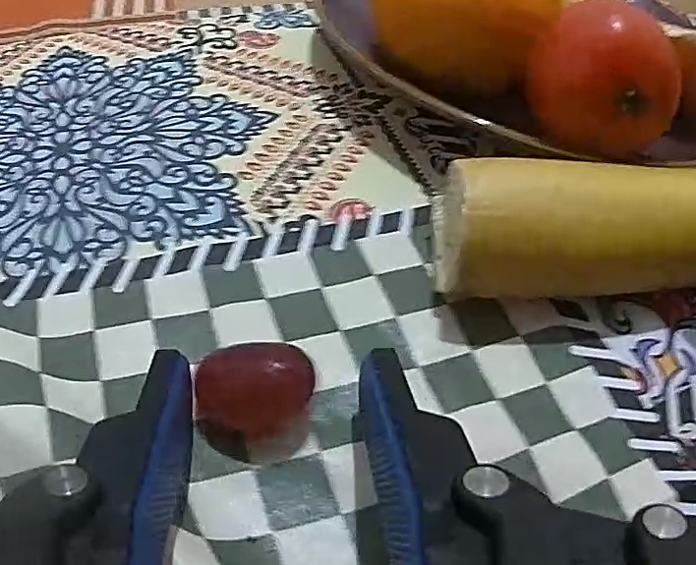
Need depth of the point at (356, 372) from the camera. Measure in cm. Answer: 14.3
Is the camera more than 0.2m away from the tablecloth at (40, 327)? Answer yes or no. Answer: No
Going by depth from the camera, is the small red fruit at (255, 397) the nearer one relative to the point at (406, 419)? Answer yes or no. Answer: No
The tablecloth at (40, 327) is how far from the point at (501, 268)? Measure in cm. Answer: 11.6
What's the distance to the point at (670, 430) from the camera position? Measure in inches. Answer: 5.4
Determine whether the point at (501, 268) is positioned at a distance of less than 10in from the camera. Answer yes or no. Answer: Yes
